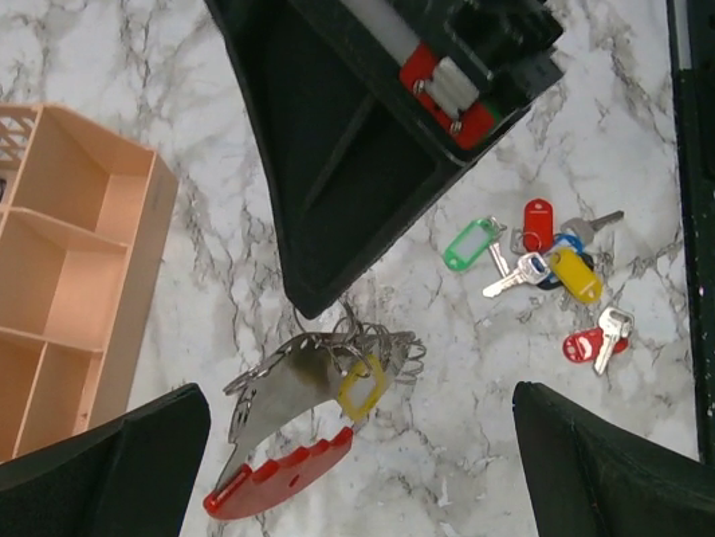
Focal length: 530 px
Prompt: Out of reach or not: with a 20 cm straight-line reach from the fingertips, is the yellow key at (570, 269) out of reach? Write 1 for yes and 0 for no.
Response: 1

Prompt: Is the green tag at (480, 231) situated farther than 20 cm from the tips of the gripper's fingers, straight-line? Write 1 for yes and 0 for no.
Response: 1

